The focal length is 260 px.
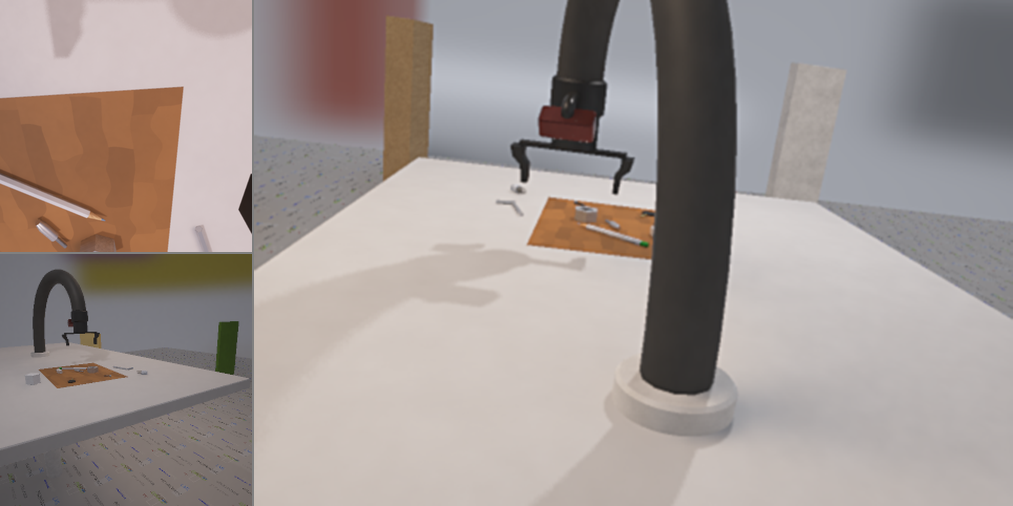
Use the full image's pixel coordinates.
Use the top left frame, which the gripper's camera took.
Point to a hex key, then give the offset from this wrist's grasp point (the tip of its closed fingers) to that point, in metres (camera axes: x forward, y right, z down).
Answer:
(202,239), offset (0.143, 0.075, 0.076)

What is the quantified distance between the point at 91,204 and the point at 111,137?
73mm

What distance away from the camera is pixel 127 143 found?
189mm

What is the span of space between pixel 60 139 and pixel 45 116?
21mm

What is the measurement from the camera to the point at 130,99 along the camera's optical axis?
169mm

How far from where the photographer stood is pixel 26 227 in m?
0.238

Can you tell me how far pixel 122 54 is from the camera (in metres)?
0.153

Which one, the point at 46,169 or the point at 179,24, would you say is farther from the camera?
the point at 46,169

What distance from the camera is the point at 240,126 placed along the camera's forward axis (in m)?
0.186

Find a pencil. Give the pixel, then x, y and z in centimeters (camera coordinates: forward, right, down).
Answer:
[31,190], at (20.3, -7.5, 5.1)

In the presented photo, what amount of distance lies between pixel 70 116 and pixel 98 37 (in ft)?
0.183

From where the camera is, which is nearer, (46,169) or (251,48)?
(251,48)

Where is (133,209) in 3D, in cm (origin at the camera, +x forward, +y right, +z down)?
(22.9, 0.7, 7.2)

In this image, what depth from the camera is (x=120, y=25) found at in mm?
144

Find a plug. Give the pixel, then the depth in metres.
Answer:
(49,232), 0.230 metres

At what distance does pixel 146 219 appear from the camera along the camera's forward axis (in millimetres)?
237

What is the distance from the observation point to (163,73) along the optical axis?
0.161 metres

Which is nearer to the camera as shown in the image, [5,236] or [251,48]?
[251,48]

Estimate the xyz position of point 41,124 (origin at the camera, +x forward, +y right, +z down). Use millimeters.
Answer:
(176, -58, -1)

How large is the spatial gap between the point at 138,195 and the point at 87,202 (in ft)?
0.143
